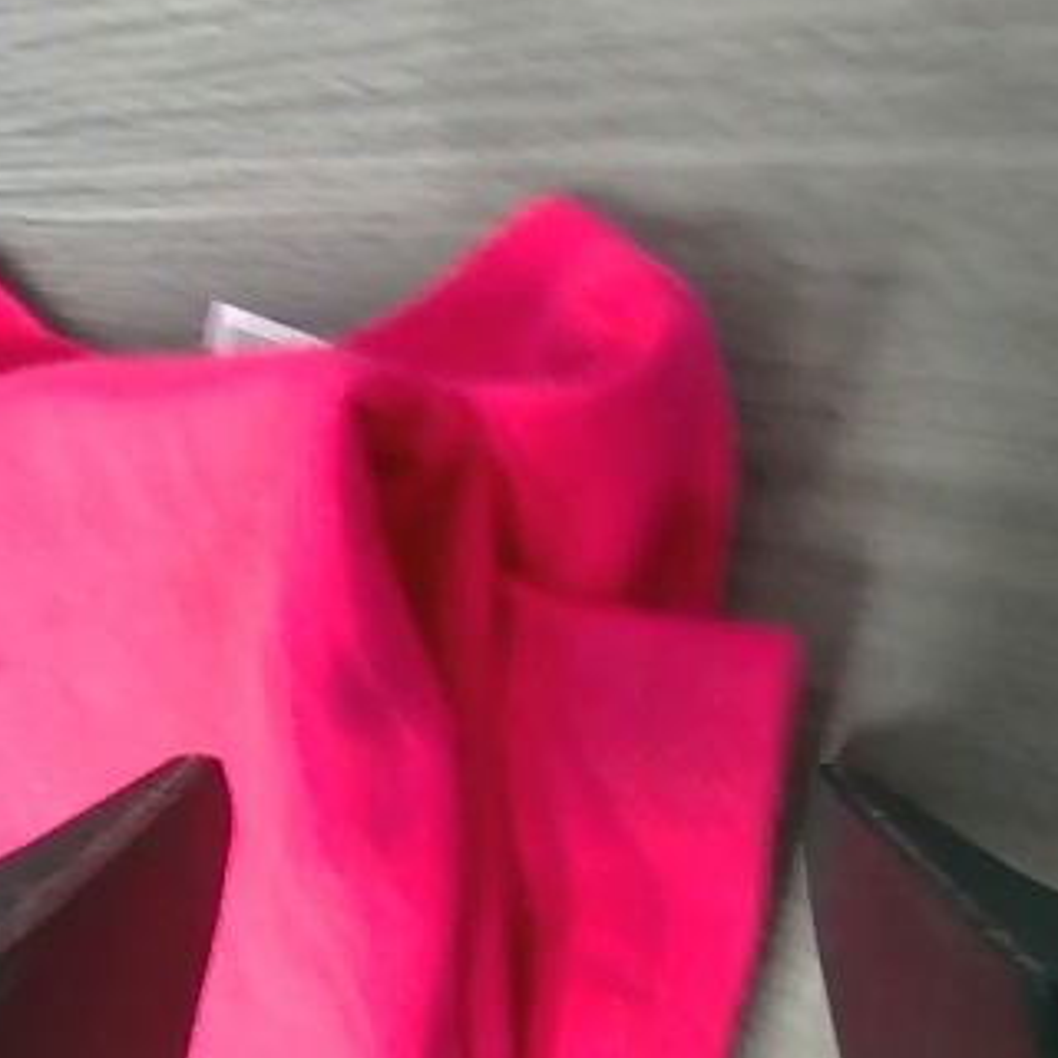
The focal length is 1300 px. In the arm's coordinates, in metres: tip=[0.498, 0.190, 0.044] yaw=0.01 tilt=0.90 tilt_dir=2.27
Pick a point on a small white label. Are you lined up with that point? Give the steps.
Small white label: pixel (233, 328)
Where the gripper would land if lowered vertically: (520, 785)
Offset right in the picture ≈ -0.072 m
Offset up in the picture ≈ 0.052 m
Picture right, in the arm's axes = (cos(yaw), sin(yaw)) = (cos(0.01), sin(0.01)) = (1.000, 0.010)
Picture up, in the arm's axes = (-sin(yaw), cos(yaw)) = (-0.010, 1.000)
Move = offset right · picture right + offset up · picture up = -0.072 · (1.000, 0.010) + 0.052 · (-0.010, 1.000) = (-0.073, 0.051) m
Target = tip + move = (0.498, 0.190) + (-0.073, 0.051) = (0.425, 0.241) m
Length of the move = √((-0.073)² + 0.051²) = 0.089 m
Lined up (within 0.02 m)? 0.089 ≥ 0.02, so no
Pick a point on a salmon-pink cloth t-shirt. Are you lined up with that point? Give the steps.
Salmon-pink cloth t-shirt: pixel (391, 570)
Where the gripper would land if lowered vertically: (520, 785)
Offset right in the picture ≈ -0.009 m
Offset up in the picture ≈ 0.026 m
Picture right, in the arm's axes = (cos(yaw), sin(yaw)) = (cos(0.01), sin(0.01)) = (1.000, 0.010)
Picture up, in the arm's axes = (-sin(yaw), cos(yaw)) = (-0.010, 1.000)
Move = offset right · picture right + offset up · picture up = -0.009 · (1.000, 0.010) + 0.026 · (-0.010, 1.000) = (-0.009, 0.026) m
Target = tip + move = (0.498, 0.190) + (-0.009, 0.026) = (0.489, 0.216) m
Length of the move = √((-0.009)² + 0.026²) = 0.028 m
Lined up (within 0.02 m)? 0.028 ≥ 0.02, so no
